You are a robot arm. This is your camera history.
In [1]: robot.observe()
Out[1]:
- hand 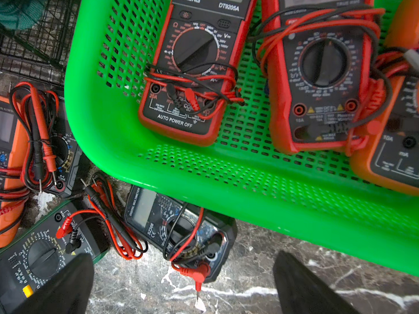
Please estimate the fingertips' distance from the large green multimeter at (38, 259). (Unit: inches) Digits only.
9.2
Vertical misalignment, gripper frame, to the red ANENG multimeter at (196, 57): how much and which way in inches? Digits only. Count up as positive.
+3.3
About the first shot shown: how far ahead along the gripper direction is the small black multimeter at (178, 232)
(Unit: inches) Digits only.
3.1
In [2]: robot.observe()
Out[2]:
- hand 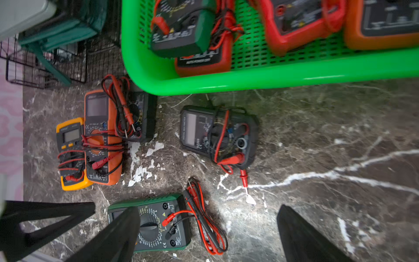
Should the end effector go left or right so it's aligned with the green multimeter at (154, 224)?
left
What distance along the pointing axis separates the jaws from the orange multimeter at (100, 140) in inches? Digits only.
6.9
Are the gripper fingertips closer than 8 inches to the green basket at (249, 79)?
yes
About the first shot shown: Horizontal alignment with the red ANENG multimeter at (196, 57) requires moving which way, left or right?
right
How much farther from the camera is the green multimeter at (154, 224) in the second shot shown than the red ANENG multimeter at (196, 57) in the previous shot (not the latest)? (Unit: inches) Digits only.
2.3
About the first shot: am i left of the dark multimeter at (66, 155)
no
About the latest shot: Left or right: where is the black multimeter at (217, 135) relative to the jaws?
right
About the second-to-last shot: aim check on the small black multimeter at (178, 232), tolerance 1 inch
no
